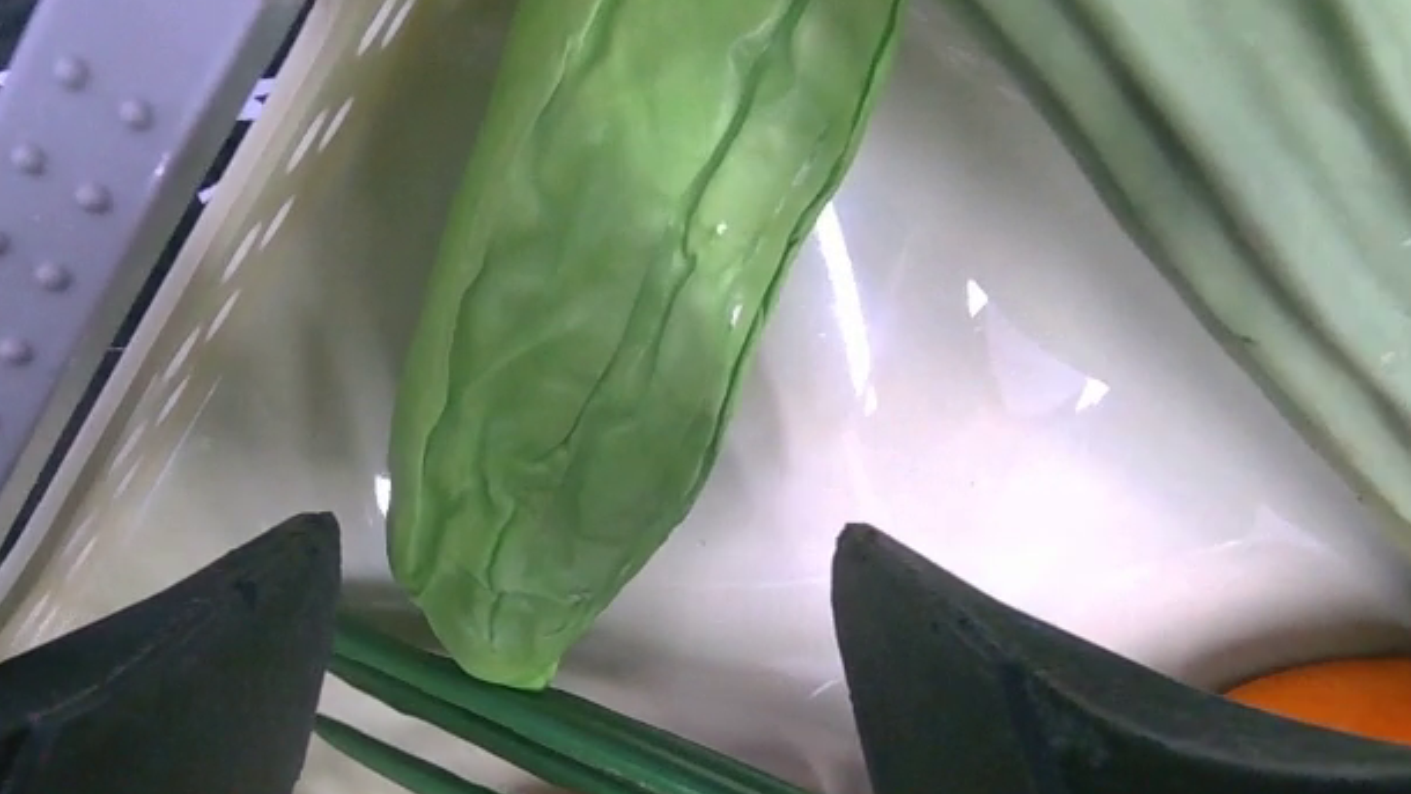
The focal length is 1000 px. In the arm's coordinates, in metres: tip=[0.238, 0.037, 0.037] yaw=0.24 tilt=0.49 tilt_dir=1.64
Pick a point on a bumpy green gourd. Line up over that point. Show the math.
Bumpy green gourd: at (704, 24)
Spot straight below the gripper: (578, 545)
Gap right in the picture ≈ 0.012 m
Gap up in the picture ≈ 0.072 m
Picture right, in the arm's axes = (cos(yaw), sin(yaw)) = (cos(0.24), sin(0.24)) = (0.971, 0.238)
Picture up, in the arm's axes = (-sin(yaw), cos(yaw)) = (-0.238, 0.971)
Move = gap right × picture right + gap up × picture up = 0.012 × (0.971, 0.238) + 0.072 × (-0.238, 0.971) = (-0.005, 0.073) m
Goal = tip + move = (0.238, 0.037) + (-0.005, 0.073) = (0.233, 0.110) m
Length of the move = √((-0.005)² + 0.073²) = 0.073 m
Lined up to begin with (within 0.02 m)? 0.073 ≥ 0.02, so no
